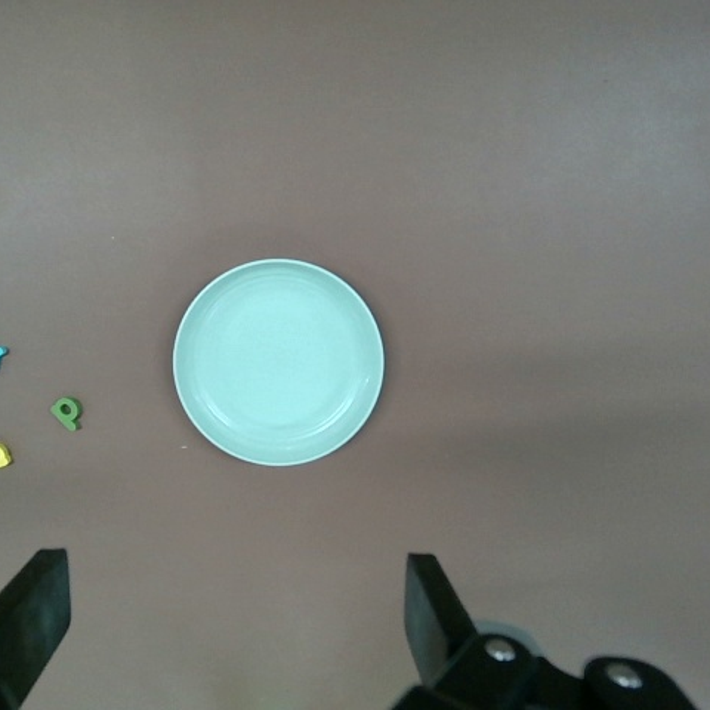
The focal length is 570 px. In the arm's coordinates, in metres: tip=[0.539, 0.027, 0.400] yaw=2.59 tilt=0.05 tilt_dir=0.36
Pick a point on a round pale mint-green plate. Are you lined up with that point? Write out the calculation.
Round pale mint-green plate: at (278, 358)
Where the gripper would land: (278, 353)
Offset right in the picture ≈ 0.000 m
Offset up in the picture ≈ -0.005 m
Picture right, in the arm's axes = (cos(yaw), sin(yaw)) = (cos(2.59), sin(2.59)) = (-0.852, 0.524)
Picture up, in the arm's axes = (-sin(yaw), cos(yaw)) = (-0.524, -0.852)
Move = offset right × picture right + offset up × picture up = 0.000 × (-0.852, 0.524) + (-0.005) × (-0.524, -0.852) = (0.003, 0.004) m
Target = tip + move = (0.539, 0.027) + (0.003, 0.004) = (0.542, 0.031) m
Distance to move = √(0.003² + 0.004²) = 0.005 m
Lined up (within 0.02 m)? 0.005 < 0.02, so yes
